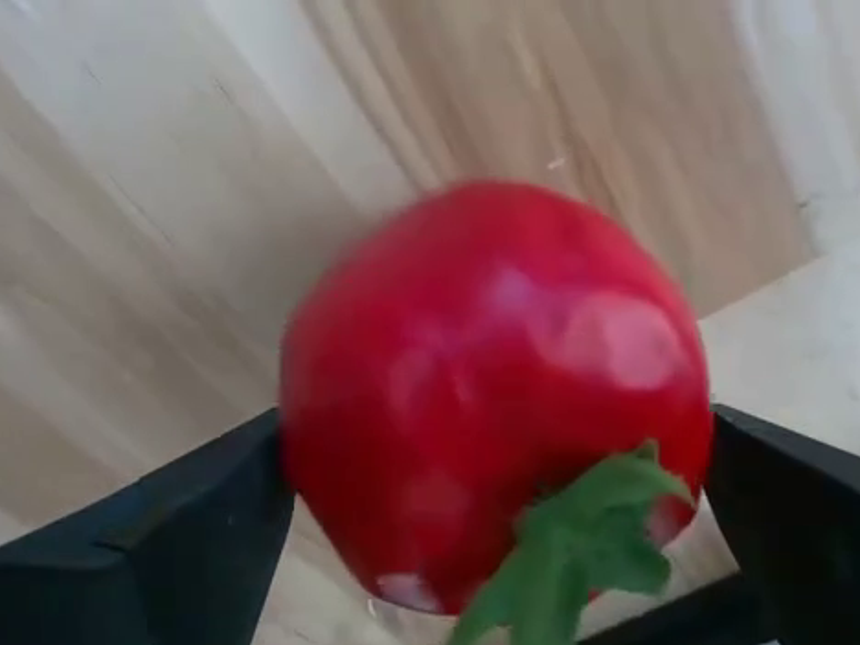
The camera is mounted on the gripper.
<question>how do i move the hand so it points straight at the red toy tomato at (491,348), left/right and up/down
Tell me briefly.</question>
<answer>That's 0.005 m to the left and 0.026 m up.</answer>
